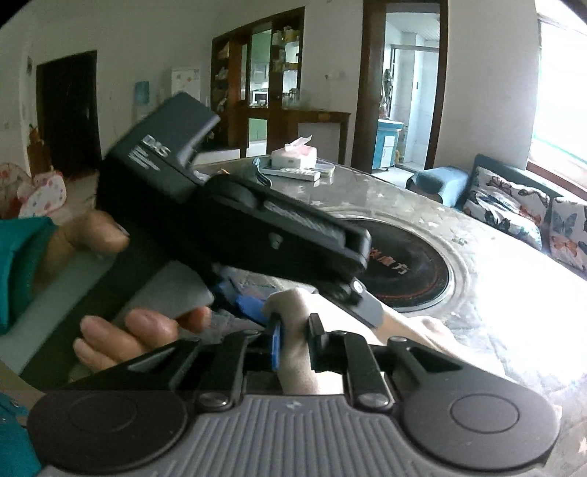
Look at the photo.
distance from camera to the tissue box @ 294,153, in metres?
Maybe 0.673 metres.

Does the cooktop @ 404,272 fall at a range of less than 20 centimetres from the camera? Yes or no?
No.

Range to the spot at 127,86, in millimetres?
The depth is 3142 millimetres.

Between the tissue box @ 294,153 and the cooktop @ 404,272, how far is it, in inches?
Straight line: 18.2 inches.

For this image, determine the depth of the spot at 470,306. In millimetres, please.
Roughly 278 millimetres.

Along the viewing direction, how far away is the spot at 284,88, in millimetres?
Estimated at 2989 millimetres.

